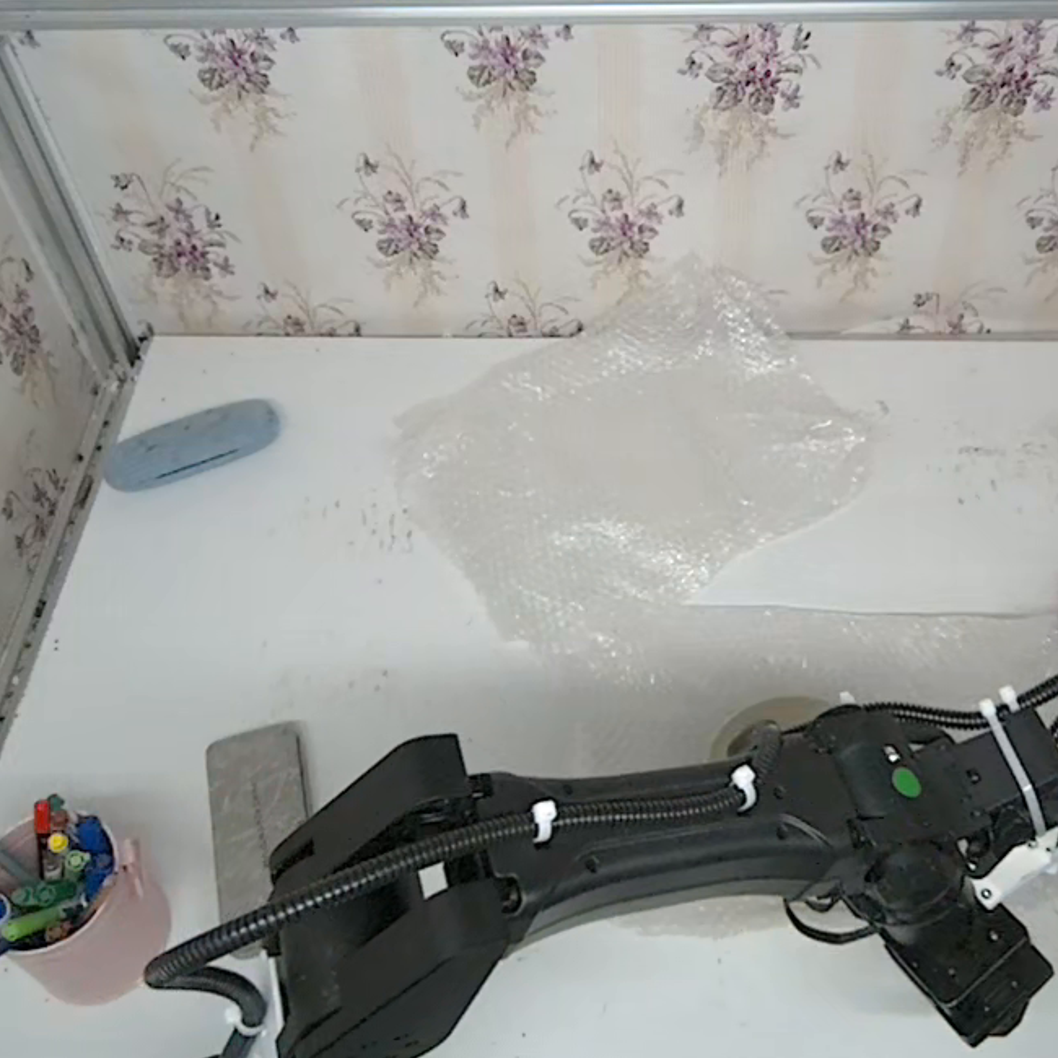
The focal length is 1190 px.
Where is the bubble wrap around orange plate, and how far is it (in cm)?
(681, 414), 114.5 cm
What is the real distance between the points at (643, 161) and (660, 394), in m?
0.222
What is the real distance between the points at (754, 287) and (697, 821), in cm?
77.0
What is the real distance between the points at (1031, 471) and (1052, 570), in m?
0.114
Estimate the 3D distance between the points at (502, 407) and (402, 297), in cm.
17.9
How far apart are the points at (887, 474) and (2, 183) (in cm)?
83.9
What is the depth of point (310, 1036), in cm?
46.4
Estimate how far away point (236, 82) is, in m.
1.040
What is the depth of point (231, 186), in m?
1.116
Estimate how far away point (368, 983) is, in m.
0.453
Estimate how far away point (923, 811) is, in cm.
56.2
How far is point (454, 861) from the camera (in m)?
0.487
